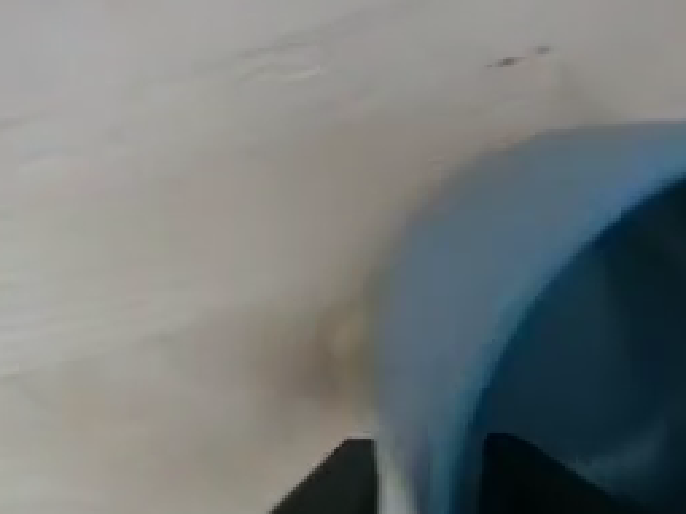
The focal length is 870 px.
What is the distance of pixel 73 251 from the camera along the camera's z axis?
16.8 cm

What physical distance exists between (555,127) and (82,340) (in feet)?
0.335

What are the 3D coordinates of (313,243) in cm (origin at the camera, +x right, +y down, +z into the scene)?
(-0.6, -0.2, 17.3)

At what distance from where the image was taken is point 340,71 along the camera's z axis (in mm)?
169

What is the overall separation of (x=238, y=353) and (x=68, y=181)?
0.153 feet

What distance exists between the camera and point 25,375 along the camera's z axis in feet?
0.557

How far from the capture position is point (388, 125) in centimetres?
17.1

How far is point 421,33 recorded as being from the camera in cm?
16.9

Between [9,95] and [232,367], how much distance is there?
2.62 inches

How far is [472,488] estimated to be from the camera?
0.287ft

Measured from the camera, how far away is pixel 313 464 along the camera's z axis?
0.179 metres

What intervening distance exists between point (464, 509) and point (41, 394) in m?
0.110

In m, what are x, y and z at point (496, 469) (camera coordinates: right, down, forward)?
(0.016, 0.022, 0.090)

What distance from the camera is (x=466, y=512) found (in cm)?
8.7

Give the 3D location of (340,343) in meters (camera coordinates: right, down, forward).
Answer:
(-0.001, 0.018, 0.176)

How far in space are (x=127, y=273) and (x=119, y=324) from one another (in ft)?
0.034

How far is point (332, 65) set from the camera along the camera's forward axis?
16.8 cm

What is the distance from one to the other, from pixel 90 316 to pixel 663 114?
12.0 cm
